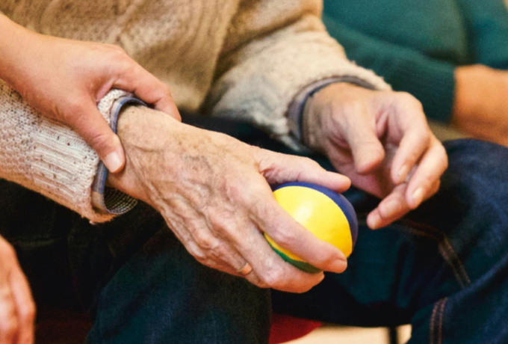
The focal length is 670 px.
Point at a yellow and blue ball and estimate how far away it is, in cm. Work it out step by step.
Position in the image: (317, 218)
Opposite edges: (277, 187), (353, 247)
Span in pixels = √((353 − 277)² + (247 − 187)²) = 97 px
Actual span ≈ 6.3 cm
Depth = focal length × actual span ÷ span in pixels = 670 × 6.3 ÷ 97 = 43.5 cm
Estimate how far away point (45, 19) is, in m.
0.514
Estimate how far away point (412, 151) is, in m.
0.511
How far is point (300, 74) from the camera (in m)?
0.609
